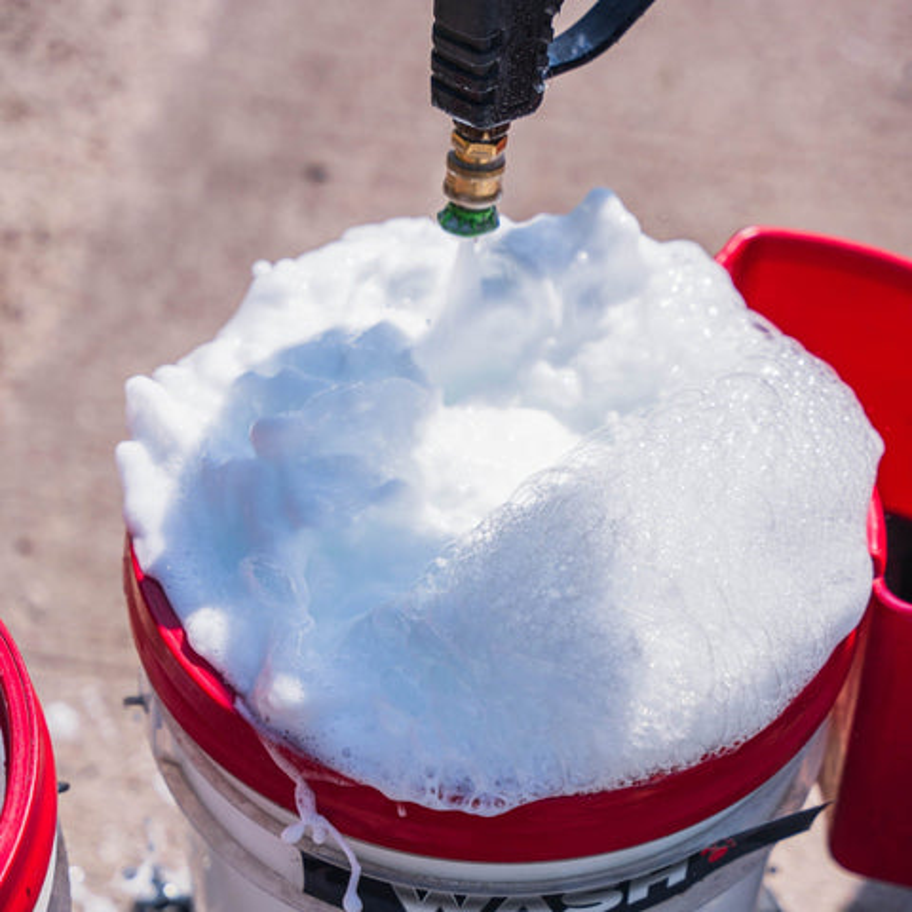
What does the white foam mound measure across? Report lengths in metres. Answer in a sentence.
Answer: Measured across, the white foam mound comes to 0.296 m.
How far does the green nozzle tip extend at its longest? Report lengths in metres. Answer in a sentence.
Answer: Physically, the green nozzle tip is about 0.025 m in length.
How much is the width of the pressure washer nozzle? Report lengths in metres. Answer in a sentence.
Answer: The real-world width of the pressure washer nozzle is close to 0.022 m.
